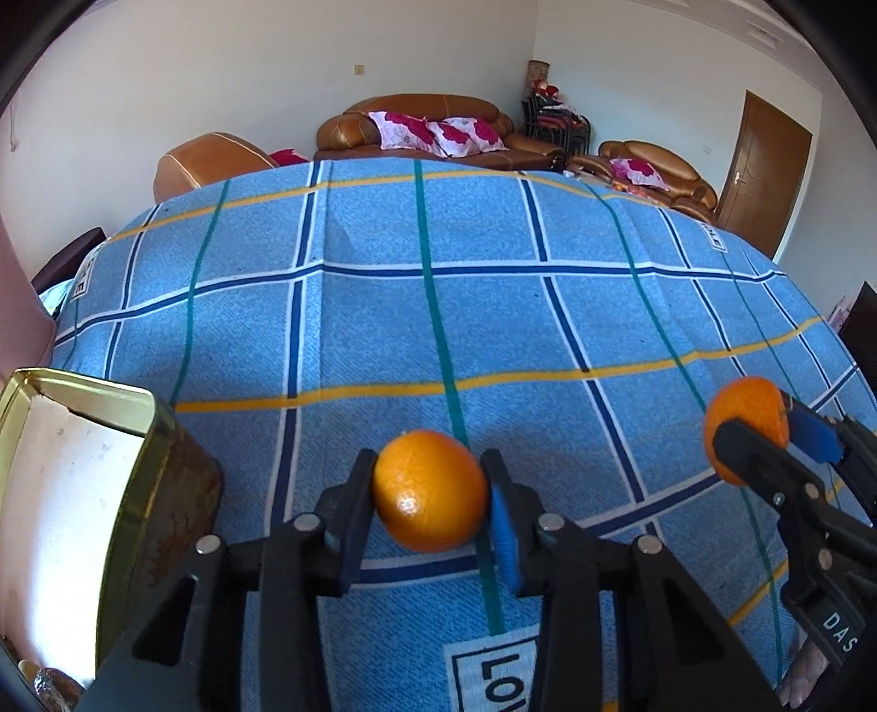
Set the gripper width for the orange at pixel (427,483): how wide is it, in cm?
approximately 3.4 cm

Camera-to-orange at pixel (427,483) range, in cm?
approximately 9.2 cm

What's the camera's distance to the gold tin box, in cm?
approximately 7.9 cm

Find the distance between the gold tin tray and the camera. Answer in cm.
approximately 8.5 cm

